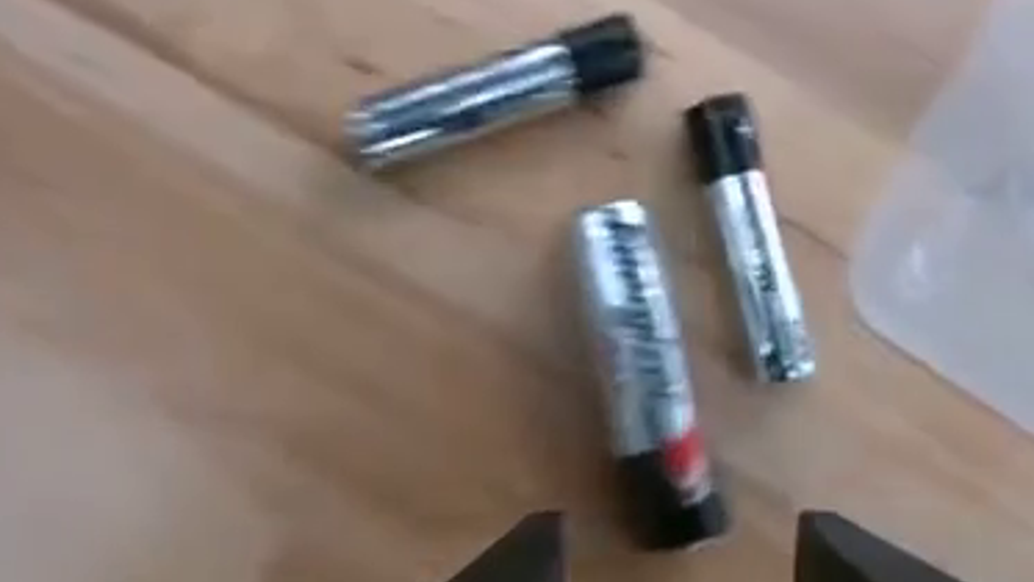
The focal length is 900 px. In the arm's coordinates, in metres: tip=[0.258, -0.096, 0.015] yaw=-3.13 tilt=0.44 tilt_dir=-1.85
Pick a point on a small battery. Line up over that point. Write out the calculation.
Small battery: pixel (677, 508)
Going straight down, the gripper lands at: (661, 533)
Error right in the image ~ 0.002 m
Error up in the image ~ 0.004 m
Image right, in the arm's axes = (cos(yaw), sin(yaw)) = (cos(-3.13), sin(-3.13)) = (-1.000, -0.012)
Image up, in the arm's axes = (-sin(yaw), cos(yaw)) = (0.012, -1.000)
Move = error right * image right + error up * image up = 0.002 * (-1.000, -0.012) + 0.004 * (0.012, -1.000) = (-0.002, -0.004) m
Target = tip + move = (0.258, -0.096) + (-0.002, -0.004) = (0.256, -0.100) m
Length of the move = sqrt((-0.002)**2 + (-0.004)**2) = 0.004 m
Lined up before the move (within 0.02 m)? 0.004 < 0.02, so yes
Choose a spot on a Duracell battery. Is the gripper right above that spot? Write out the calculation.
Duracell battery: pixel (553, 73)
Going straight down, the gripper lands at: (661, 533)
Error right in the image ~ -0.016 m
Error up in the image ~ 0.067 m
Image right, in the arm's axes = (cos(yaw), sin(yaw)) = (cos(-3.13), sin(-3.13)) = (-1.000, -0.012)
Image up, in the arm's axes = (-sin(yaw), cos(yaw)) = (0.012, -1.000)
Move = error right * image right + error up * image up = -0.016 * (-1.000, -0.012) + 0.067 * (0.012, -1.000) = (0.017, -0.067) m
Target = tip + move = (0.258, -0.096) + (0.017, -0.067) = (0.275, -0.163) m
Length of the move = sqrt(0.017**2 + (-0.067)**2) = 0.069 m
Lined up (within 0.02 m)? 0.069 >= 0.02, so no
